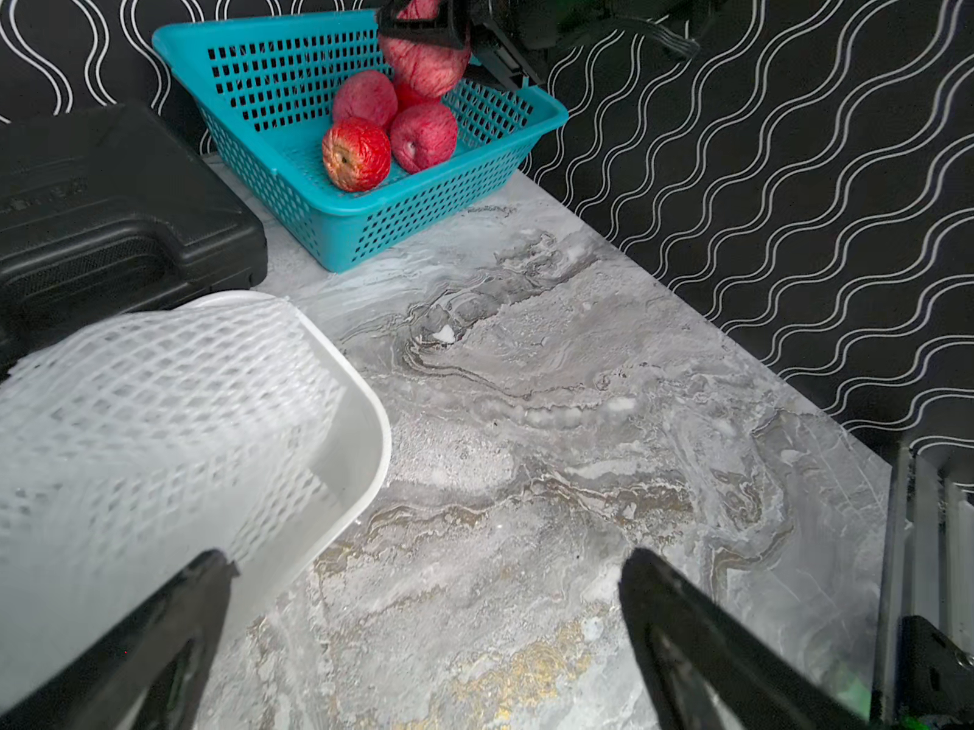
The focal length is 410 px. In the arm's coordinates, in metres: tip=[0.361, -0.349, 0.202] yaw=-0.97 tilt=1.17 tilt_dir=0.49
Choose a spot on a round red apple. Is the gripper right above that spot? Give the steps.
Round red apple: at (355, 145)
Spot straight below the gripper: (351, 652)
Gap right in the picture ≈ -0.048 m
Gap up in the picture ≈ 0.384 m
Picture right, in the arm's axes = (cos(yaw), sin(yaw)) = (cos(-0.97), sin(-0.97)) = (0.565, -0.825)
Picture up, in the arm's axes = (-sin(yaw), cos(yaw)) = (0.825, 0.565)
Move = gap right × picture right + gap up × picture up = -0.048 × (0.565, -0.825) + 0.384 × (0.825, 0.565) = (0.290, 0.257) m
New position = tip + move = (0.361, -0.349) + (0.290, 0.257) = (0.651, -0.092) m
Length of the move = √(0.290² + 0.257²) = 0.387 m
Lined up (within 0.02 m)? 0.387 ≥ 0.02, so no
